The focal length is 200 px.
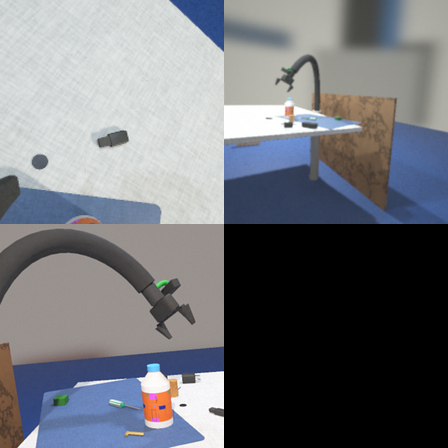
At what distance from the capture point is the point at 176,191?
340mm

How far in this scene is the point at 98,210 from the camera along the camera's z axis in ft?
0.960

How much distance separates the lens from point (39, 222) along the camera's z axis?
267mm

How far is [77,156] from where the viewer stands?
30.3 cm

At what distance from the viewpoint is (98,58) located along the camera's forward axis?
35.1 centimetres

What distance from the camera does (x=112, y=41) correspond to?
0.367 metres

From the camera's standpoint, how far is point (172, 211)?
1.081 feet

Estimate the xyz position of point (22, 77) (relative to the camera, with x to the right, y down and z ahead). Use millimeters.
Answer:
(-124, -46, 307)

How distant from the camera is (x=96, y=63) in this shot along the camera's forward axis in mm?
348

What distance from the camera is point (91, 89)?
33.5cm
